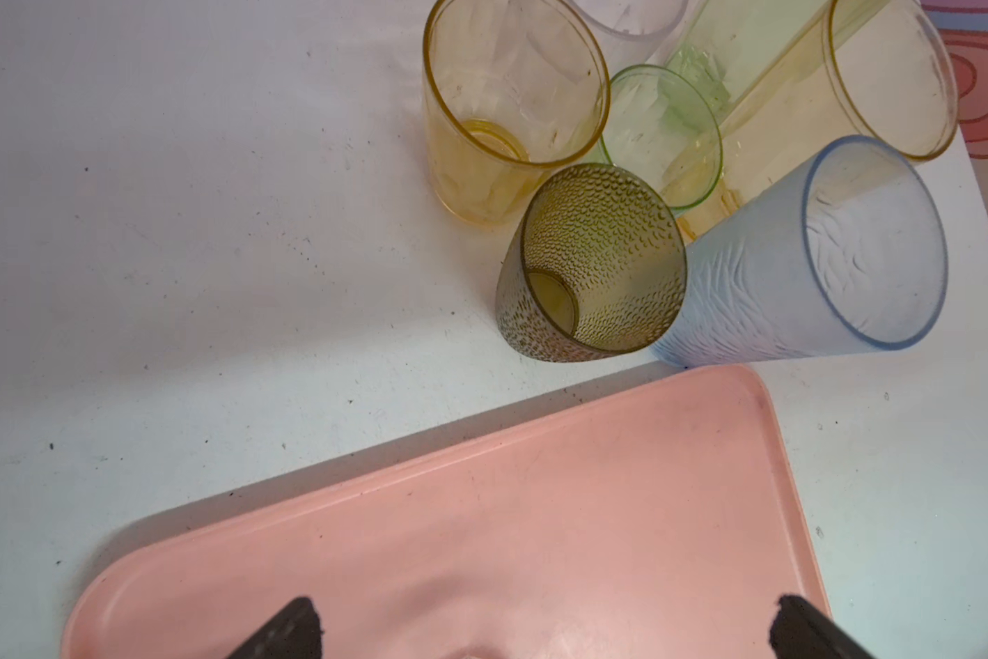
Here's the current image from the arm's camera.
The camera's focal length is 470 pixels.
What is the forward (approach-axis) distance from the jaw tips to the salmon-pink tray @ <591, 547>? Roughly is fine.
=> Still 13 centimeters.
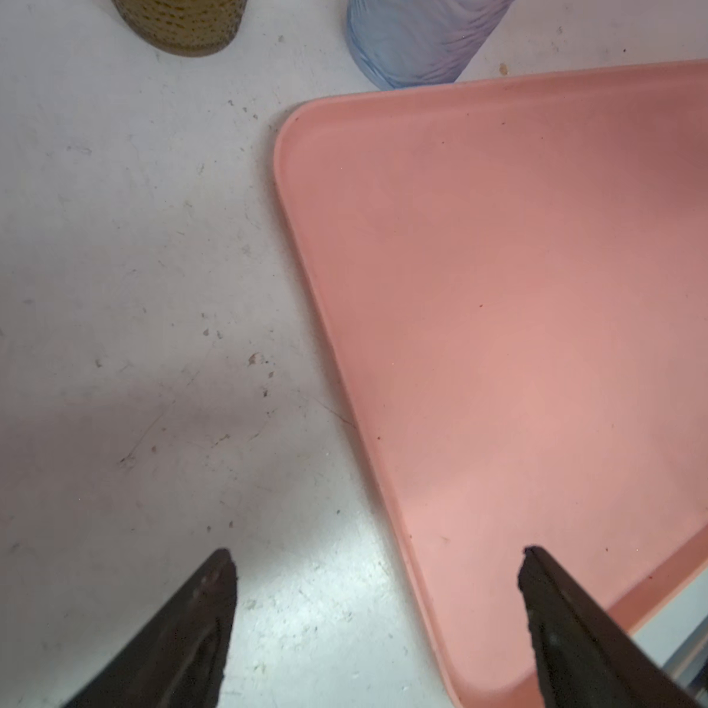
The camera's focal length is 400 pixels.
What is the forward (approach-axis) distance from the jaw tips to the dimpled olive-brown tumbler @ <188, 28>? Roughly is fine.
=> Still 13 centimeters.
